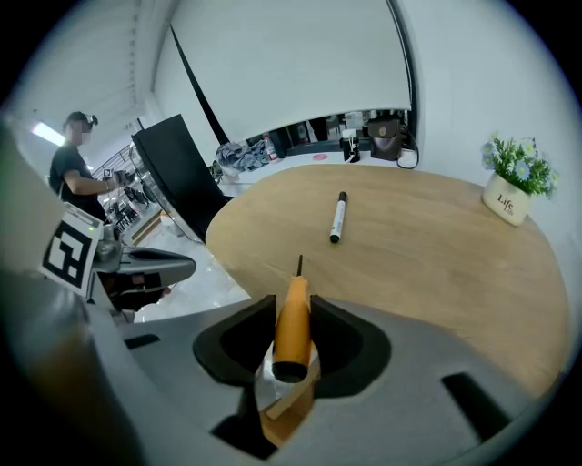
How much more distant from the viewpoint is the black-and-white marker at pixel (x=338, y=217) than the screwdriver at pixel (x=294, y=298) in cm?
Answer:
The front-to-back separation from the screwdriver at pixel (x=294, y=298) back to the black-and-white marker at pixel (x=338, y=217) is 14.2 cm.
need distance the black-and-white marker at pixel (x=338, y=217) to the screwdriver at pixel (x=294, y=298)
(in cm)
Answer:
The vector from the black-and-white marker at pixel (x=338, y=217) to the screwdriver at pixel (x=294, y=298) has a length of 18.3 cm.
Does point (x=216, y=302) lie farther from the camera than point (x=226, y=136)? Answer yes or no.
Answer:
no
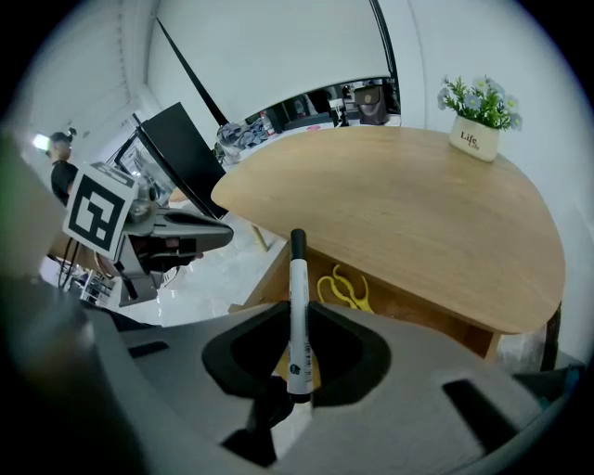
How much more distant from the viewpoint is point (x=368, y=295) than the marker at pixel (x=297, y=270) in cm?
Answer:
The front-to-back separation from the marker at pixel (x=297, y=270) back to point (x=368, y=295) is 7.9 cm.
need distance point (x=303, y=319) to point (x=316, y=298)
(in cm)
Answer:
The vector from point (x=303, y=319) to point (x=316, y=298) has a length of 14.9 cm.
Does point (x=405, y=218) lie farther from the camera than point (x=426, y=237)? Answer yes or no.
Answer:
yes
